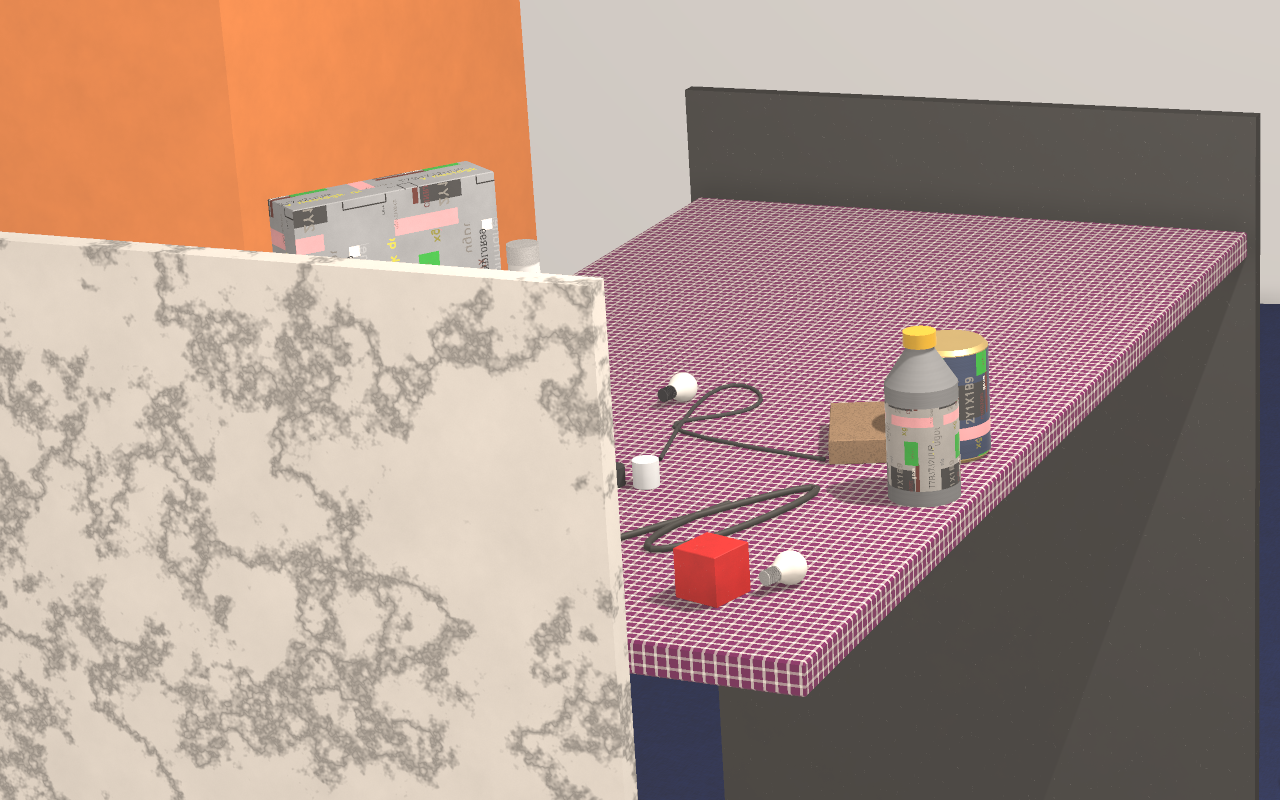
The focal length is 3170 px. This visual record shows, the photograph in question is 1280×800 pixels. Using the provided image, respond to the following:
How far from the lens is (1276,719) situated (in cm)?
437.5

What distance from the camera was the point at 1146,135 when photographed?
3634 millimetres

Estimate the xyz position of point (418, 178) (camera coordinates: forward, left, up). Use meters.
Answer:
(2.900, 0.203, 0.203)

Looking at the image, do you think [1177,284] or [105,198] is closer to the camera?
[1177,284]

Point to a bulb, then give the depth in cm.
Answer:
(785, 569), 265.7 cm

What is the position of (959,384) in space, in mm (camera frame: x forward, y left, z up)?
(2908, -294, 14)

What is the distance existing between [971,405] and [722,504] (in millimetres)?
257

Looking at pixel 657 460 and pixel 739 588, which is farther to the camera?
pixel 657 460

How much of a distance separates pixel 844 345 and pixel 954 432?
1.608 ft

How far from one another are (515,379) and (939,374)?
754mm

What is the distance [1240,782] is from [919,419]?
122.3cm

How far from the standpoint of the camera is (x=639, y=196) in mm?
6475

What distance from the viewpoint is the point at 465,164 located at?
2.94 m

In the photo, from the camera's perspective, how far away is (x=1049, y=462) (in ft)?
12.52

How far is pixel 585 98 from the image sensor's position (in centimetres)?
643.7

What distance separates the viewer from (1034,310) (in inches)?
133.04

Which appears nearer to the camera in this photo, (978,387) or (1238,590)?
(978,387)

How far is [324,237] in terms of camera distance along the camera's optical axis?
9.310ft
